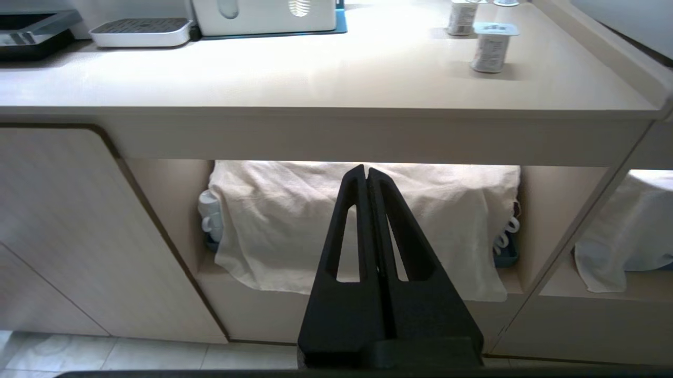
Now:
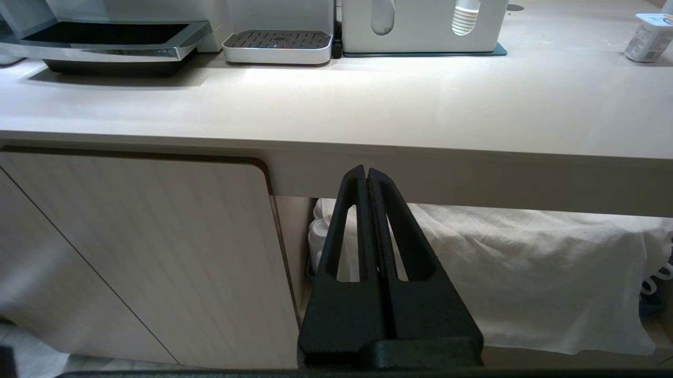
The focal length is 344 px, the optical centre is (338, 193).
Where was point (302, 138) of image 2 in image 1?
[121, 104]
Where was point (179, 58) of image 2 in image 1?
[36, 41]
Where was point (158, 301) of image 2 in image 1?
[66, 268]
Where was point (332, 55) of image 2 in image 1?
[190, 38]
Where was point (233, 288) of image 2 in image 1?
[123, 250]
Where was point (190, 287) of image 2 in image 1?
[86, 252]
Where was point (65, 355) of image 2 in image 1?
[8, 332]
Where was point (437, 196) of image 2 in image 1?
[249, 152]
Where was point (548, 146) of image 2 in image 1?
[320, 102]
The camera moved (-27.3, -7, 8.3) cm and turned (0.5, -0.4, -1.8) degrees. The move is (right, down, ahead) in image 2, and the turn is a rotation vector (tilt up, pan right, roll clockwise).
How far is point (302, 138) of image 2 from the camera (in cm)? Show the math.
In image 1: (121, 104)
Lens distortion: small
Corrected for the turn = (121, 104) rotated by (-0.5, 0.4, 1.8) degrees = (128, 101)
Shift in x = 128 - 302 = -174 px
Pixels from centre = 128 - 338 = -210 px
Depth = (focal length × move right - pixels from centre × move ahead) / shift = (344 × (-27.3) - (-210) × 8.3) / (-174) = (-9391.2 - (-1743)) / (-174) = -7648.2 / (-174) = 44.0 cm
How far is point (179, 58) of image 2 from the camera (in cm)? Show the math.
In image 1: (36, 41)
Lens distortion: small
Corrected for the turn = (36, 41) rotated by (-0.5, 0.4, 1.8) degrees = (46, 36)
Shift in x = 46 - 179 = -133 px
Pixels from centre = 46 - 338 = -292 px
Depth = (focal length × move right - pixels from centre × move ahead) / shift = (344 × (-27.3) - (-292) × 8.3) / (-133) = (-9391.2 - (-2423.6)) / (-133) = -6967.6 / (-133) = 52.4 cm
